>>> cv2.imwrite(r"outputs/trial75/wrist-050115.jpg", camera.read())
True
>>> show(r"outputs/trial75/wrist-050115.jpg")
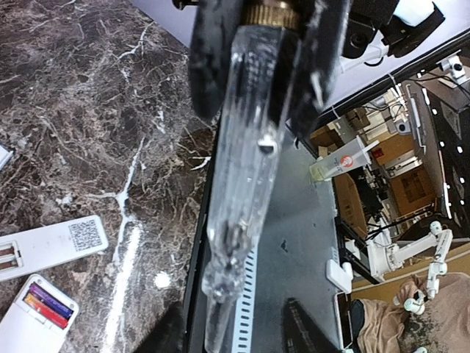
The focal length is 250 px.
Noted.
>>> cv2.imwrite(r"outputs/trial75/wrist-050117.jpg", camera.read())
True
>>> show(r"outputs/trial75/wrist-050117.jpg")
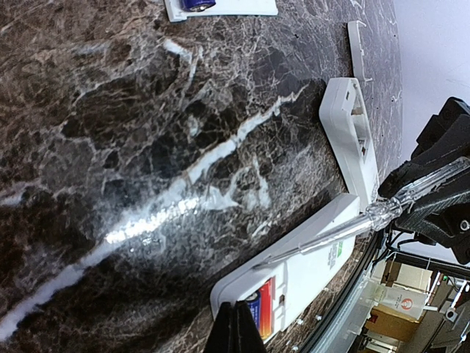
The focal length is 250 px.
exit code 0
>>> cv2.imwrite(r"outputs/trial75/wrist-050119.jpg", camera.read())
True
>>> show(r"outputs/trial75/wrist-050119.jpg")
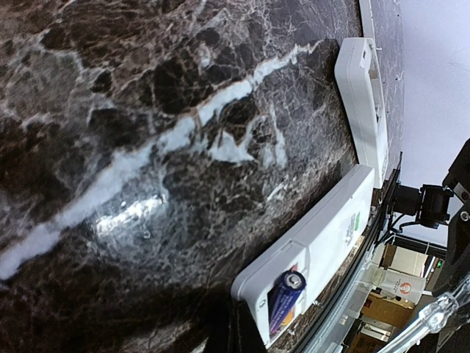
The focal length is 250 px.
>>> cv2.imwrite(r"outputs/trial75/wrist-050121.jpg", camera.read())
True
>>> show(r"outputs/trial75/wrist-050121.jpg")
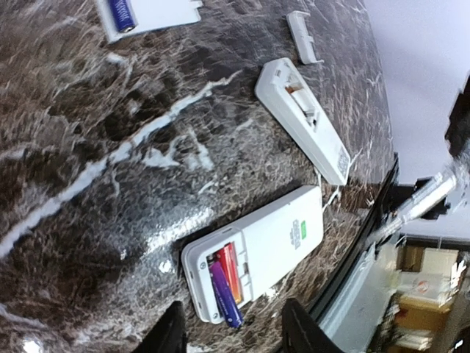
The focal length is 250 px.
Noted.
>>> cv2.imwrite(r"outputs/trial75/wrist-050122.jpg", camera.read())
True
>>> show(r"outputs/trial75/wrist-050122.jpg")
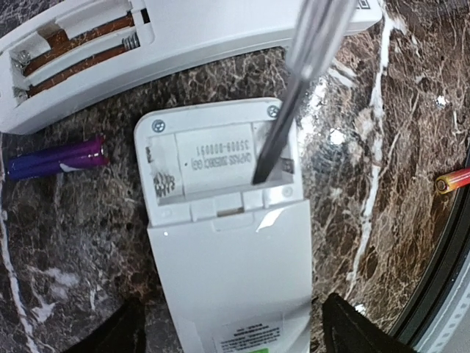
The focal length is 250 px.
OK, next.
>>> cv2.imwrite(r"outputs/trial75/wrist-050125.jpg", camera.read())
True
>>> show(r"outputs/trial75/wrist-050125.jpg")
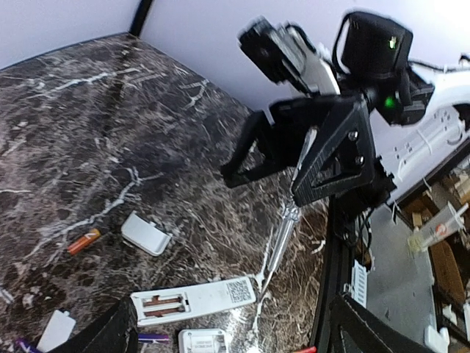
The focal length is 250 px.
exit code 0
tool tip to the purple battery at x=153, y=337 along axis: 6.7 cm.
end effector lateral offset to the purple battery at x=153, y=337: 8.0 cm to the left.
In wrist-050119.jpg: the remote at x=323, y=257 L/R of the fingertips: Right.
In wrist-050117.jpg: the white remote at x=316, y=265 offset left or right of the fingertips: 4.8 cm to the right.
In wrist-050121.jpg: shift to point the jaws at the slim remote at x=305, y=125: 5.4 cm to the right, 4.9 cm up.
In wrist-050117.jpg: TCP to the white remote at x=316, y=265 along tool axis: 4.0 cm.
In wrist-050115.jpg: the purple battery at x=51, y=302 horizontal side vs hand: Left.
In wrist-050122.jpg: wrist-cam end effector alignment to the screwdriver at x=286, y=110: 1.7 cm to the right, 7.4 cm up.
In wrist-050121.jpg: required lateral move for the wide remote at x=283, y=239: Right.
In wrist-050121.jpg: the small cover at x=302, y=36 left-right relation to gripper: Right.
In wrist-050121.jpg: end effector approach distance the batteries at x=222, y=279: 3.5 cm.
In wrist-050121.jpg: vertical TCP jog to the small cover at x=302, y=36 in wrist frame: 12.5 cm up.
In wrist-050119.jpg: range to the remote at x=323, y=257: 12.0 cm.
